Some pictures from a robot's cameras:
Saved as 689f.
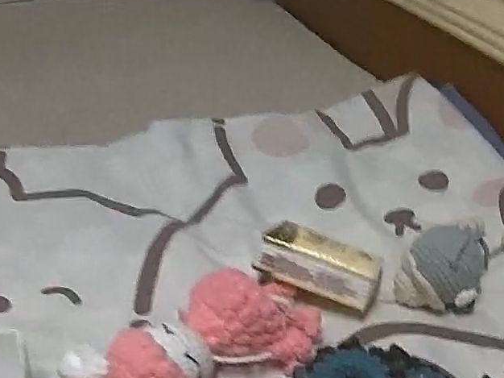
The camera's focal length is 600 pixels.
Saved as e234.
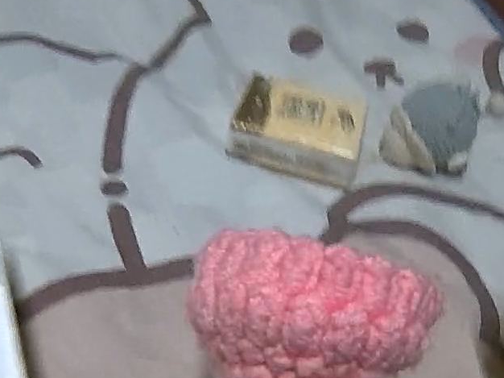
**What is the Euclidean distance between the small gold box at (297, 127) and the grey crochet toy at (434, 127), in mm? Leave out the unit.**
80

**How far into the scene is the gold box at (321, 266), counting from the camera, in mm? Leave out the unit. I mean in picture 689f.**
356

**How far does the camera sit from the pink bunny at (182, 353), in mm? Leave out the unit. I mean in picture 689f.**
290

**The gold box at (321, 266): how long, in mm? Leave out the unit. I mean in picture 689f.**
75

